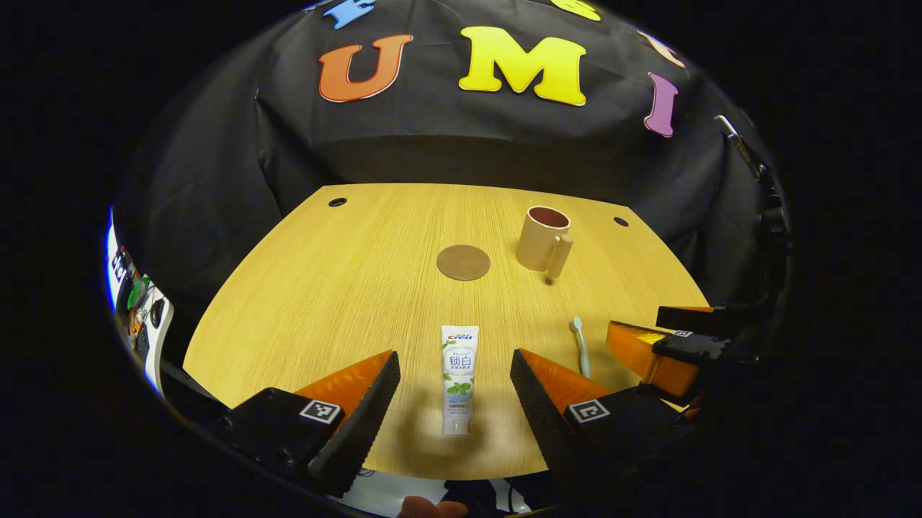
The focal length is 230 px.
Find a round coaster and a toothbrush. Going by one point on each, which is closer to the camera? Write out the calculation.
Round coaster: pixel (462, 261), depth ≈ 37.6 cm
Toothbrush: pixel (578, 322), depth ≈ 27.8 cm
Comparison: 27.8 < 37.6
Closer to the camera: toothbrush
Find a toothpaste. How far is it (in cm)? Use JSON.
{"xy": [459, 335], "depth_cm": 25.4}
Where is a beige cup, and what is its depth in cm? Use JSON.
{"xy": [545, 242], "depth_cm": 33.3}
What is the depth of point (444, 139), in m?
0.547
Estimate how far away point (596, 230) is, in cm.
50.0
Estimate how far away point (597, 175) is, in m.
0.613
